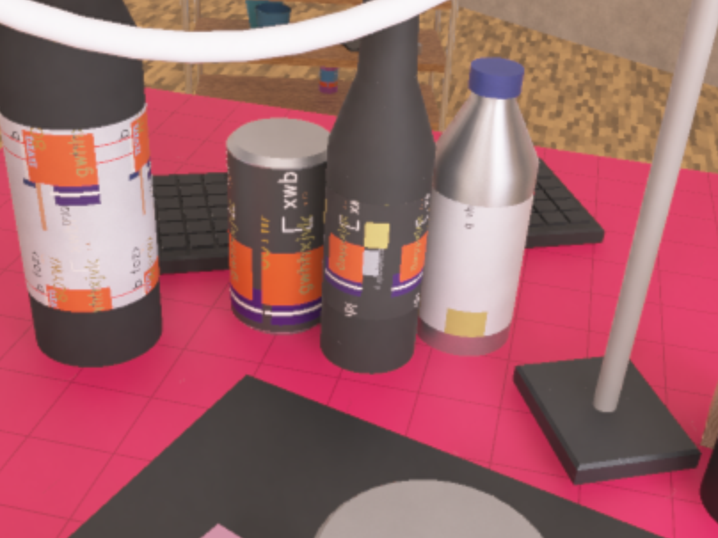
- real distance the point at (406,132) to the can near (276,224) (metres): 0.103
- real distance the point at (249,393) to the point at (494,144) (metres): 0.200
- real distance the point at (128,306) to the point at (679,75) (metres): 0.324
- real distance the point at (694,423) to the point at (329,162) (metres): 0.261
- depth of the point at (679,75) (metres): 0.432
